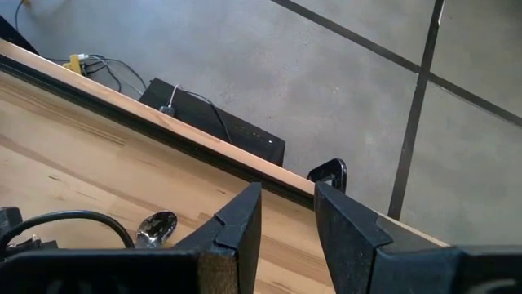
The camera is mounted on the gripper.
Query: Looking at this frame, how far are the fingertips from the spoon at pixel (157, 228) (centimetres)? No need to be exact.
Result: approx. 33 cm
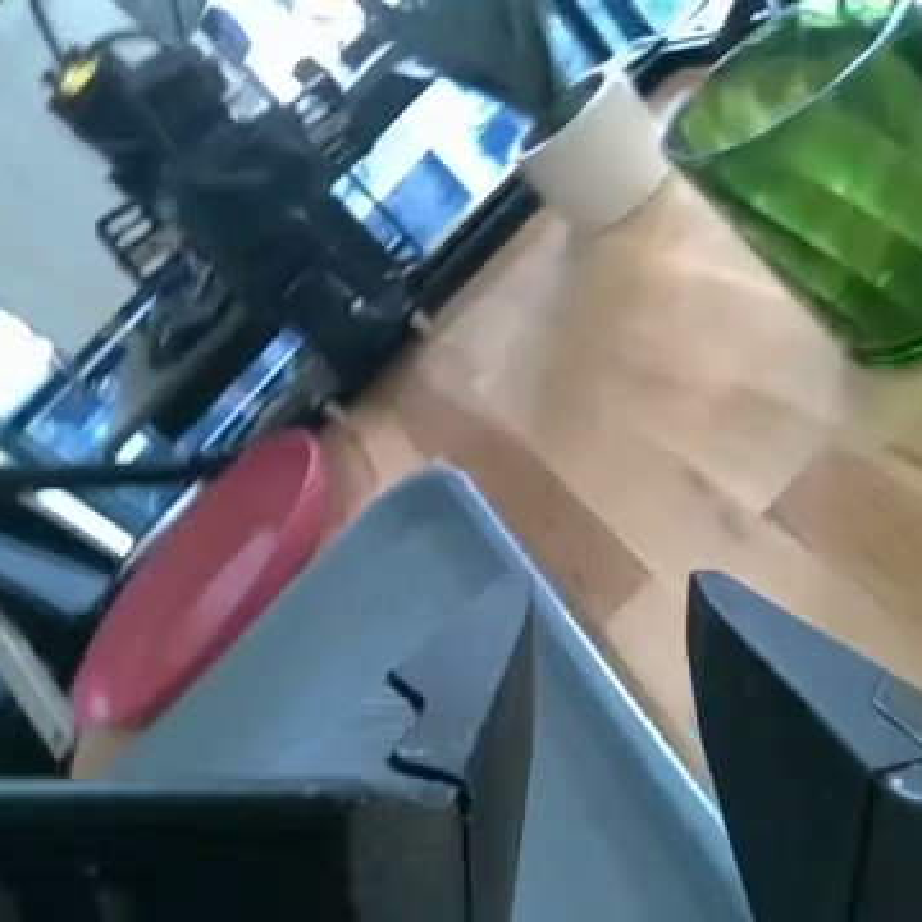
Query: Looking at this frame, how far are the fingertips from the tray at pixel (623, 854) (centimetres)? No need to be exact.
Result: approx. 18 cm
